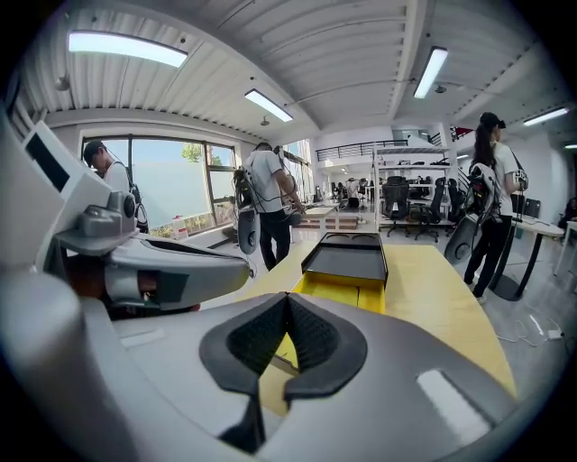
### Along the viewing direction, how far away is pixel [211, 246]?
Somewhere near 1193.5 cm.

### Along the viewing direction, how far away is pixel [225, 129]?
Somewhere near 1119.6 cm.

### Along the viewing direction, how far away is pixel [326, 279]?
Somewhere near 164.7 cm.

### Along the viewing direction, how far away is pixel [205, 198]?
Somewhere near 1210.1 cm.

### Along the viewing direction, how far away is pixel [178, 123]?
Somewhere near 746.1 cm.

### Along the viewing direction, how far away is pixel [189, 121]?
Somewhere near 821.0 cm.

